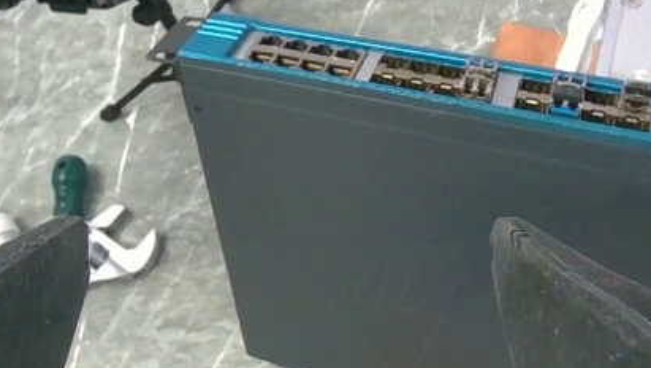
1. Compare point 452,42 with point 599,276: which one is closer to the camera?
point 599,276
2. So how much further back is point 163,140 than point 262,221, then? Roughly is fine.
26 centimetres
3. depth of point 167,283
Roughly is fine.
62 centimetres
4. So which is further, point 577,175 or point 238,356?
point 238,356
